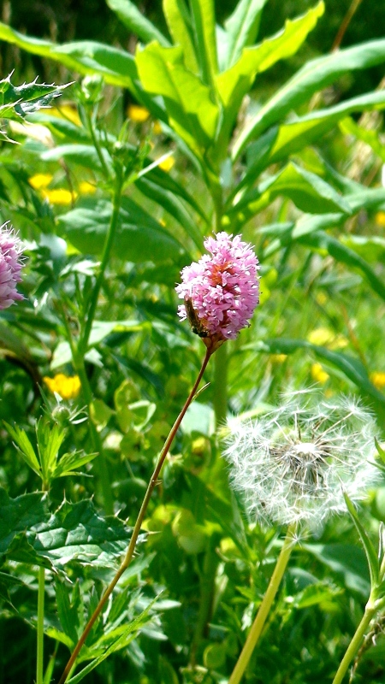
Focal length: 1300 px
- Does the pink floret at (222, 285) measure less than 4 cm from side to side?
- Yes.
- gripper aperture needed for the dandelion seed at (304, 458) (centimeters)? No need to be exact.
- 5 cm.
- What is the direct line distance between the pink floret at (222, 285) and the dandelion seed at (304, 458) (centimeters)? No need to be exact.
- 8 cm.
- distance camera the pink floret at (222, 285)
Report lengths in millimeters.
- 375 mm.
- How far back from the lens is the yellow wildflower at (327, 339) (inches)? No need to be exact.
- 30 in.
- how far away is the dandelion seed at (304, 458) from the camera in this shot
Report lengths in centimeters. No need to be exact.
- 42 cm.
